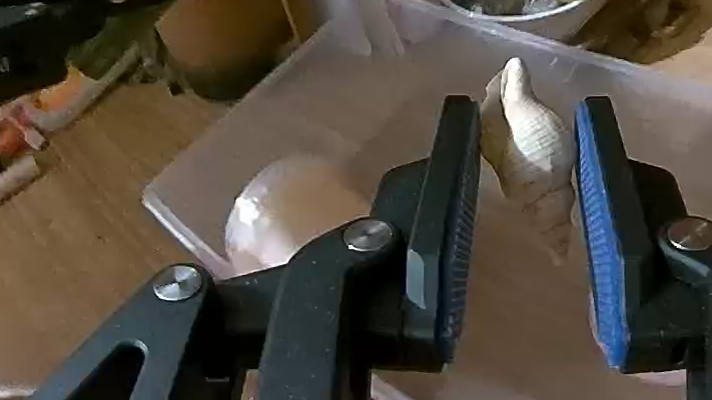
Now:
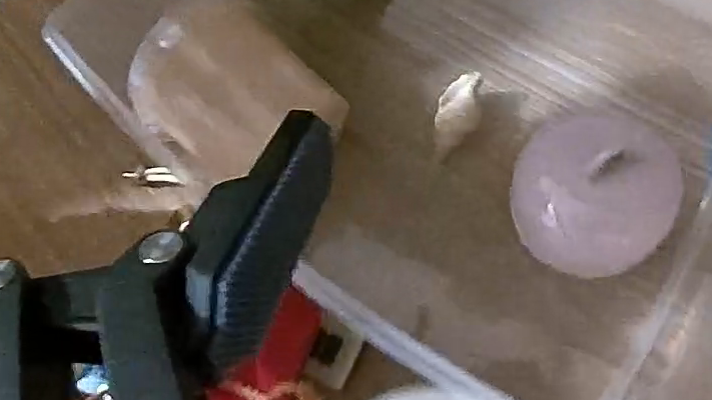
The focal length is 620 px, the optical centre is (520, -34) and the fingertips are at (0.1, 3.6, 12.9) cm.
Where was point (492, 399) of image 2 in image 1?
out of view
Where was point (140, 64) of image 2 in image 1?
[234, 224]
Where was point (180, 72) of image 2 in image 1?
[270, 228]
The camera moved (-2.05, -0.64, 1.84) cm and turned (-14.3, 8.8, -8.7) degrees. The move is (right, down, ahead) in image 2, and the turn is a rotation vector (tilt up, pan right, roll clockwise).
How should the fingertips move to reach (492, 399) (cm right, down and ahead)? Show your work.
Match in image 1: out of view, so can't triangulate
Depth ≈ 12.5 cm
Right of the camera ≈ -0.7 cm
Down from the camera ≈ 10.7 cm
From the fingertips = (right, down, depth) - fingertips = (-0.7, 10.7, 12.5) - (0.1, 3.6, 12.9) = (-0.8, 7.1, -0.4) cm
If I closed now, would that point be between the fingertips? no
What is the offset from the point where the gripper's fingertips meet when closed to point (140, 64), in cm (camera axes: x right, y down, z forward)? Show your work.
Match in image 1: (234, 224)
Lens distortion: too large to triangulate
Depth ≈ 18.9 cm
Right of the camera ≈ -13.5 cm
Down from the camera ≈ 3.5 cm
From the fingertips = (right, down, depth) - fingertips = (-13.5, 3.5, 18.9) - (0.1, 3.6, 12.9) = (-13.6, -0.1, 6.0) cm
If I closed now, would that point be between the fingertips? no
